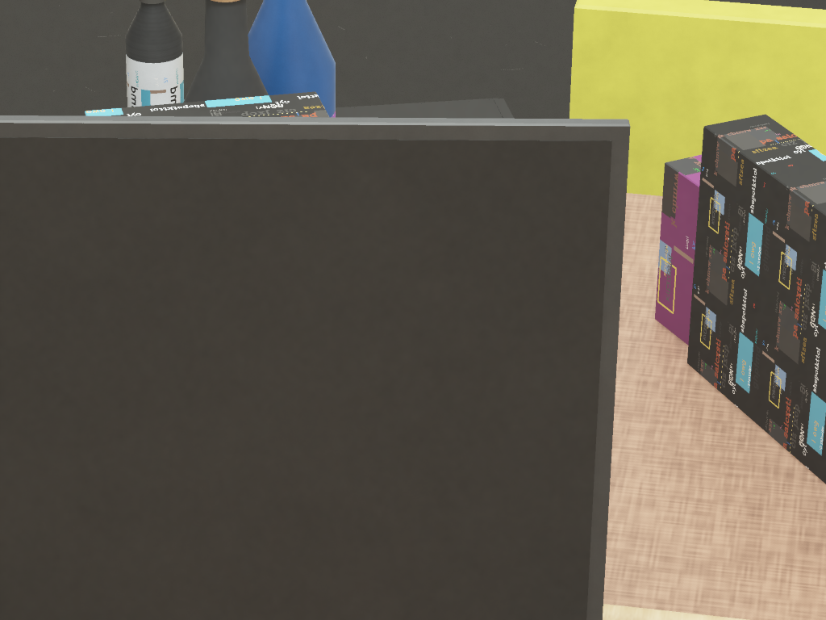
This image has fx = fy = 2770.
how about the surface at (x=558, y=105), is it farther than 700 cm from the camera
No.

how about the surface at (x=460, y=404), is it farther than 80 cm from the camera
Yes.

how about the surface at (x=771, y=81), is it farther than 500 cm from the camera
No.

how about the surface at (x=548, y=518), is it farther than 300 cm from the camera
No.

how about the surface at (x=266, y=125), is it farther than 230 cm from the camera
No.

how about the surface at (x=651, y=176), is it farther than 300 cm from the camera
Yes.

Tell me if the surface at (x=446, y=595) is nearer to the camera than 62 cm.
No.

